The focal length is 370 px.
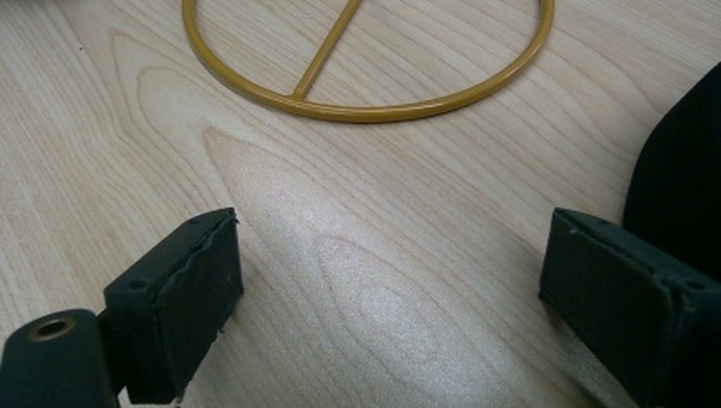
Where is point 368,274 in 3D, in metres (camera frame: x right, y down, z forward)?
(0.002, 0.019, 0.101)

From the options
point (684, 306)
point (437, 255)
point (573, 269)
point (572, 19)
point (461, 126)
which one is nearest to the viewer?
point (684, 306)

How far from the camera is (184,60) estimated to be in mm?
143

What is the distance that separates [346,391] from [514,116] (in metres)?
0.10

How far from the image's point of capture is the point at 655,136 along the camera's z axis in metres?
0.10

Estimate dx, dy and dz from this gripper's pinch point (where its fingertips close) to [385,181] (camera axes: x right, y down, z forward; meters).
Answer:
(-0.001, -0.014, 0.003)

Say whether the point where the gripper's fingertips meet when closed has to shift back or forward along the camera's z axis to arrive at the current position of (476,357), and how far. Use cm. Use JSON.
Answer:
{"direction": "back", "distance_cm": 2.2}

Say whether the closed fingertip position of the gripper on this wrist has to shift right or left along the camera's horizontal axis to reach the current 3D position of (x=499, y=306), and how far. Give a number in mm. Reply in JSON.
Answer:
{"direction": "right", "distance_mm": 28}

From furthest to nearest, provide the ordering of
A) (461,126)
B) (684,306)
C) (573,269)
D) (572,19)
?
(572,19) > (461,126) > (573,269) > (684,306)

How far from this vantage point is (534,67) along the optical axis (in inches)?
5.53

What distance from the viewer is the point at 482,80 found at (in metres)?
0.14

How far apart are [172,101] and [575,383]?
0.15 meters

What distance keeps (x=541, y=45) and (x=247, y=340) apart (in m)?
0.15

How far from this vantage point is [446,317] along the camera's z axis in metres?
0.10

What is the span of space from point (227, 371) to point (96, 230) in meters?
0.06

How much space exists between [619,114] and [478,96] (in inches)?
1.95

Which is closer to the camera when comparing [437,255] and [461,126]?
[437,255]

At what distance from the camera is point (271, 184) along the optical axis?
0.378ft

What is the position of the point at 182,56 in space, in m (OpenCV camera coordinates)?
(-0.069, -0.057, 0.144)

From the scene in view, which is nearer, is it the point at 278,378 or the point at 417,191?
the point at 278,378

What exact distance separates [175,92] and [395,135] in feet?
0.27

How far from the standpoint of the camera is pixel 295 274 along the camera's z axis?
0.332 feet

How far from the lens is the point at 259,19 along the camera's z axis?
0.15m

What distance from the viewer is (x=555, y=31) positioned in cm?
15.0

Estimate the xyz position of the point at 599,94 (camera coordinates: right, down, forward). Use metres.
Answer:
(0.087, -0.040, 0.133)

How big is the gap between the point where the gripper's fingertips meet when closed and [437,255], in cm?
1.8

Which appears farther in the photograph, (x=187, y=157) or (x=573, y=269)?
(x=187, y=157)
